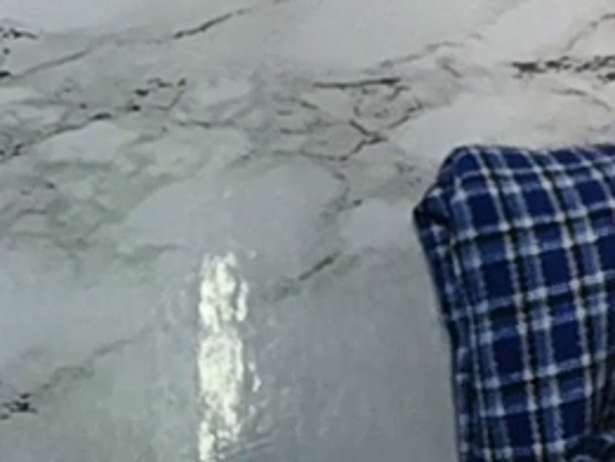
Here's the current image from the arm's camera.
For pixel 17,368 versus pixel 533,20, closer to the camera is pixel 17,368.
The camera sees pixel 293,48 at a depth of 5.1 inches.
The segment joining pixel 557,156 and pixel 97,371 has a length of 2.7 inches.
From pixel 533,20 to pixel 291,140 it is 1.9 inches.
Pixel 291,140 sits 4.9 inches from the camera.
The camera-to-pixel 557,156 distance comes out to 4.0 inches.
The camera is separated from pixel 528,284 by 3.7 inches.
